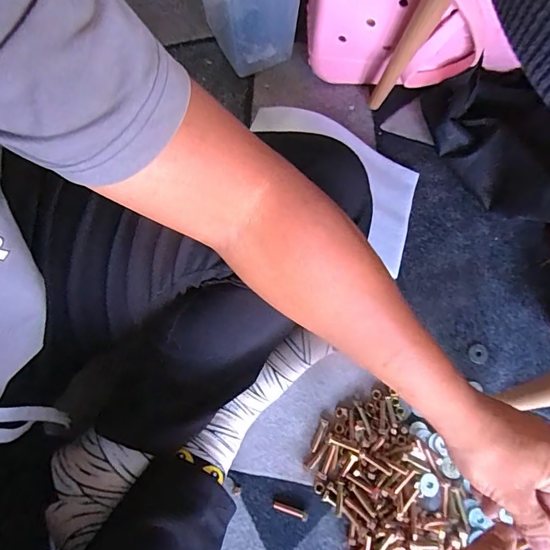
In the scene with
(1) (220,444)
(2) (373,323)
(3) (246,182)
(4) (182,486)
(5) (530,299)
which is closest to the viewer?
(3) (246,182)

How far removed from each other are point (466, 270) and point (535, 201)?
4.73 inches

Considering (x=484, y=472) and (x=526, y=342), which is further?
(x=526, y=342)

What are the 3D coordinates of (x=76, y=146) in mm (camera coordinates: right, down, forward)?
(-100, -65, 212)

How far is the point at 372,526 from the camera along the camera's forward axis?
1.554ft

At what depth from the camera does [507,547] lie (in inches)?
13.14

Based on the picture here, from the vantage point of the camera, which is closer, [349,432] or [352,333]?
[352,333]

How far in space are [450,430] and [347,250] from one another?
17.2 cm

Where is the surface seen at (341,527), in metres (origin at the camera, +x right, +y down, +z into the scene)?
(0.078, 0.295, 0.492)

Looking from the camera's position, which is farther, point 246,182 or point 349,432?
point 349,432

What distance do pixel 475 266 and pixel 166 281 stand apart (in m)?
0.433

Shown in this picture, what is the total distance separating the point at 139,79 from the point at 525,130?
0.536 m

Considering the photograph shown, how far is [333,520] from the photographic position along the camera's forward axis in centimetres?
49.5

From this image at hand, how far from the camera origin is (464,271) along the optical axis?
589 mm

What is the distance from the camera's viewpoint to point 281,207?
27.3 cm

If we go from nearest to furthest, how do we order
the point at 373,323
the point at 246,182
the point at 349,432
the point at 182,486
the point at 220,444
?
the point at 246,182 < the point at 373,323 < the point at 182,486 < the point at 220,444 < the point at 349,432

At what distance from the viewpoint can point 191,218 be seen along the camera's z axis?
272 mm

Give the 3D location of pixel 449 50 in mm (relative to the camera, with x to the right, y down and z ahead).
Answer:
(243, -313, 586)

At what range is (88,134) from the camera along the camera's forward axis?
0.208 meters

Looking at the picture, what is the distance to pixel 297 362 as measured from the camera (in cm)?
46.7

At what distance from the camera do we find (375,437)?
507 mm

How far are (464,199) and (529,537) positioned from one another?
0.428 meters

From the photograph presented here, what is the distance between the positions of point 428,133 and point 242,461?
1.779 feet
